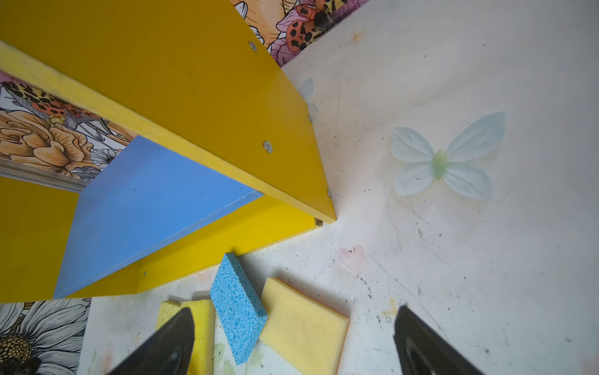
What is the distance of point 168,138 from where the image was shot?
0.104m

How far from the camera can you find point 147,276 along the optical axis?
472mm

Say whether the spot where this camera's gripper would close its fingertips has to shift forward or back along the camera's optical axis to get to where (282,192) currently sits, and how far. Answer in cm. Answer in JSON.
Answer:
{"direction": "forward", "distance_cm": 7.8}

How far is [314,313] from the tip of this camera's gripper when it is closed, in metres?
0.165

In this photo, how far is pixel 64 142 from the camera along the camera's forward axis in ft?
1.835

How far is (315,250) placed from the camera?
28.0 centimetres

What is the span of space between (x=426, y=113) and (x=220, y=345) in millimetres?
420

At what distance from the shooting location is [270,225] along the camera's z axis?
0.316 metres

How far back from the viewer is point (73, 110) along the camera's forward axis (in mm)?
484

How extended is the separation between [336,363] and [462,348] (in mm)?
118

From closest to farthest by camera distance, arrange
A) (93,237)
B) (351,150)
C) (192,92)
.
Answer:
(192,92)
(351,150)
(93,237)

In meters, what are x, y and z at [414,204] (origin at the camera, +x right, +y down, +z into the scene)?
(0.133, 0.007, 0.231)

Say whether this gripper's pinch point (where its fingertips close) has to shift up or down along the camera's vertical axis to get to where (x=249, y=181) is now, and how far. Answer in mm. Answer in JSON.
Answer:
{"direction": "up", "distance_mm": 62}

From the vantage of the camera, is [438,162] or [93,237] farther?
[93,237]

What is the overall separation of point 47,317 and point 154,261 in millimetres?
434

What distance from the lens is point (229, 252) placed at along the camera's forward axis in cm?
35.2

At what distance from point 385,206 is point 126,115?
0.241 metres

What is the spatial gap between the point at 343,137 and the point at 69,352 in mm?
920

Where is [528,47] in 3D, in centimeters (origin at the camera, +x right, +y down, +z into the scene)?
(23.5, -14.2, 21.2)

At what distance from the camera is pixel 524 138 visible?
196mm

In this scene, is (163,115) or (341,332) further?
(341,332)

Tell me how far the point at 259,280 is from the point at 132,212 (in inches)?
7.70

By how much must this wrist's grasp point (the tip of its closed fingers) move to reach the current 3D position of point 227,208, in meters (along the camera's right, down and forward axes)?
(-0.057, -0.042, 0.089)

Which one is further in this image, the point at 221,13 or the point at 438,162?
the point at 438,162

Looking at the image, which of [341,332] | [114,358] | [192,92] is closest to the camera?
[192,92]

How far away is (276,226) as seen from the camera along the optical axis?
0.309m

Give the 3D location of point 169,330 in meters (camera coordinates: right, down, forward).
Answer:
(-0.044, 0.044, 0.074)
